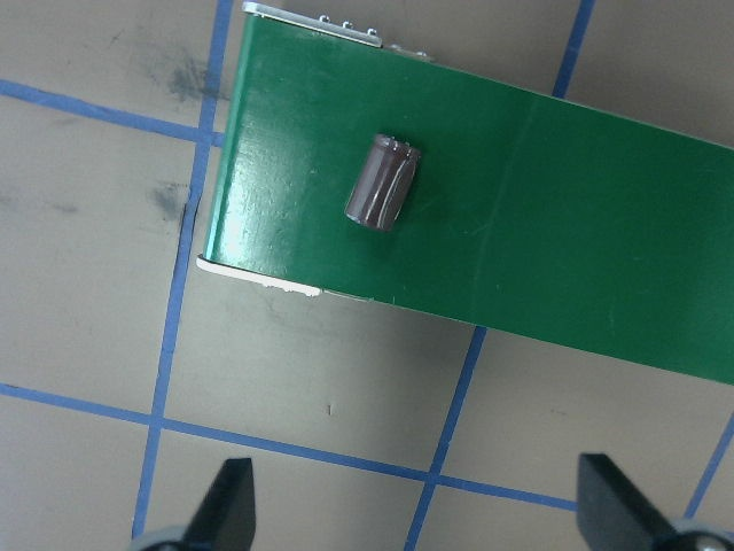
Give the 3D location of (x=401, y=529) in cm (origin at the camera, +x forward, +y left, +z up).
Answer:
(47.7, -2.7, -23.0)

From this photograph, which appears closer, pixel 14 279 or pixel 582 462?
pixel 582 462

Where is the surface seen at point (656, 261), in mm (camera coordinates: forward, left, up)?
(346, -186, 9)

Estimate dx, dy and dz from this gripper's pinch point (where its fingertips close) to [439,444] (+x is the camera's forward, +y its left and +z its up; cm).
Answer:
(29.6, -4.6, -8.8)

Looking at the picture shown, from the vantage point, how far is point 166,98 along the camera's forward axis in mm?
378

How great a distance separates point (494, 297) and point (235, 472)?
9.62 inches

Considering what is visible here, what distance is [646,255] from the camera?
345 mm

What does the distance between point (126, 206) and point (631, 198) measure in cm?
35.3

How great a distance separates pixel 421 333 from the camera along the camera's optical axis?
1.409ft

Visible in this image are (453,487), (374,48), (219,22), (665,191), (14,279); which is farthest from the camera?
(453,487)

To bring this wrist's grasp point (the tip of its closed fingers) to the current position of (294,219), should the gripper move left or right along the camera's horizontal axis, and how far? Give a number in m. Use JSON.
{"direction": "left", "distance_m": 0.061}

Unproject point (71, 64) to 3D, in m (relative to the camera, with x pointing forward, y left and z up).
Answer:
(0.371, 0.211, 0.147)

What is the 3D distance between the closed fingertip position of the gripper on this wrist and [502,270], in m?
0.207

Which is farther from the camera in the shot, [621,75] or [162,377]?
[162,377]

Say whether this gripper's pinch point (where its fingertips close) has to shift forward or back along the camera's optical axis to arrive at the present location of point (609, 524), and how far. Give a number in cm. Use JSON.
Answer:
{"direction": "back", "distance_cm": 3.4}

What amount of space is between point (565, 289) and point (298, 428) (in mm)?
245

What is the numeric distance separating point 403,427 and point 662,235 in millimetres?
248

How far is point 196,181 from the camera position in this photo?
394mm

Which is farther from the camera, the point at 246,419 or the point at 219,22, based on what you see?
the point at 246,419

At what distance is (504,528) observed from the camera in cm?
48.0

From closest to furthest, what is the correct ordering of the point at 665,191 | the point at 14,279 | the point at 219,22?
the point at 665,191, the point at 219,22, the point at 14,279

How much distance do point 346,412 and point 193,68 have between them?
0.291 m

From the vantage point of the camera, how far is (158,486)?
45.9 centimetres

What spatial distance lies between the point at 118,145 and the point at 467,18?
0.869ft

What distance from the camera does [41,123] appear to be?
38.0cm

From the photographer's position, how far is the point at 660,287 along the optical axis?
350mm

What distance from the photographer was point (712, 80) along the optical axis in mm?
385
